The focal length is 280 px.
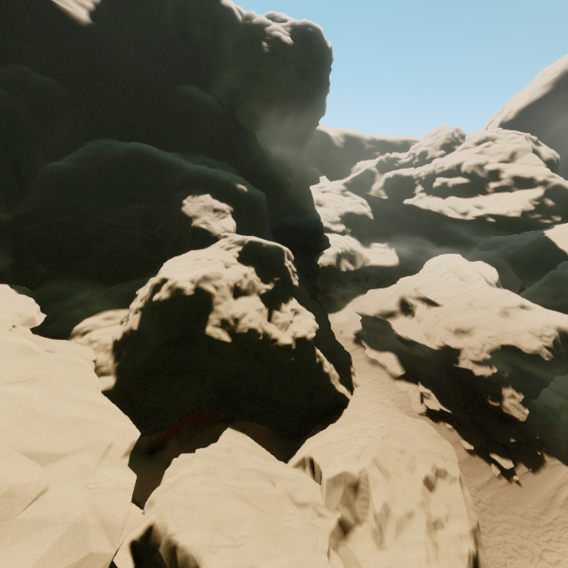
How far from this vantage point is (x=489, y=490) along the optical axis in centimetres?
1545

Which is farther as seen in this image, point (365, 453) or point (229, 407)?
point (229, 407)

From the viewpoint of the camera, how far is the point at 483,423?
59.5 feet

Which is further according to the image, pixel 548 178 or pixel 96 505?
pixel 548 178

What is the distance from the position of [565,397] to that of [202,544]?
2837 centimetres

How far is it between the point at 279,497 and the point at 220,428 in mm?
13184

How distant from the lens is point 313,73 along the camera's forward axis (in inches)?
1342

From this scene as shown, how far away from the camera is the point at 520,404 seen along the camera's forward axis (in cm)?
1828

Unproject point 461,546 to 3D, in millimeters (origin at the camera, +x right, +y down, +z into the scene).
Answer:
(6207, 9148, 9906)

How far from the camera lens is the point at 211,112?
28484 millimetres

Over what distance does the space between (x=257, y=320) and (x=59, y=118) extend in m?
22.9

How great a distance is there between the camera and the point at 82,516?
5316 mm

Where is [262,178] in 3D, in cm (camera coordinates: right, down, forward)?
(-235, -1138, 3072)

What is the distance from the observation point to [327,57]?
36.7 metres

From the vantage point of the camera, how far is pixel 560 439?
18.1 metres

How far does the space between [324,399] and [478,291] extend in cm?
1877

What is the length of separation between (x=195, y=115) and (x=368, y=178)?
39.9m

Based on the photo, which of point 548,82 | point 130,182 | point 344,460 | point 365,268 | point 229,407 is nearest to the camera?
point 344,460

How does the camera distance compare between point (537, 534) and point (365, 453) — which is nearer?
point (365, 453)

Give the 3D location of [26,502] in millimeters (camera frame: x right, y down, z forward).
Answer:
(-4688, 3978, 5164)

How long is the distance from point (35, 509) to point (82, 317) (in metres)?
9.98

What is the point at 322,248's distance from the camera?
101 ft

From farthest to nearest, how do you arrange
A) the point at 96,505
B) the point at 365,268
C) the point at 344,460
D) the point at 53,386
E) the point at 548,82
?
the point at 548,82, the point at 365,268, the point at 344,460, the point at 53,386, the point at 96,505
